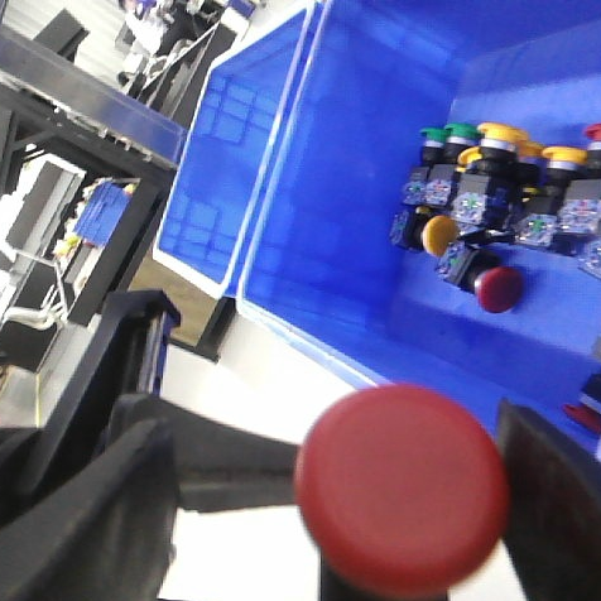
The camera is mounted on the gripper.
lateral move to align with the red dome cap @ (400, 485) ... 11 millimeters to the right.
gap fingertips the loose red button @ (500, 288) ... 390 millimeters.
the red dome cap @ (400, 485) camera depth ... 108 millimeters.
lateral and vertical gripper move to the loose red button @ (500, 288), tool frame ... 133 millimeters to the right, 97 millimeters down.
